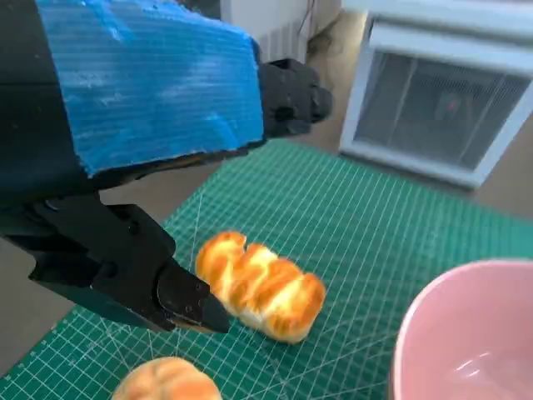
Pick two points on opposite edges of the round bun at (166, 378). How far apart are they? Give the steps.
True size ≈ 5.7 cm
Edges: (123, 378), (211, 378)
Size in pixels = 211 − 123 = 88 px
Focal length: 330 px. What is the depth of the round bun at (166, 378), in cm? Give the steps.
Depth = focal length × true size / size in pixels = 330 × 5.7 / 88 = 21.4 cm
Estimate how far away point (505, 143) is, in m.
1.25
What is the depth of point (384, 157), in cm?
152.7
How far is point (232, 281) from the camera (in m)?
0.27
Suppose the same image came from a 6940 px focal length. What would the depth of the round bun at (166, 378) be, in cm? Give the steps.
Depth = focal length × true size / size in pixels = 6940 × 5.7 / 88 = 449.5 cm
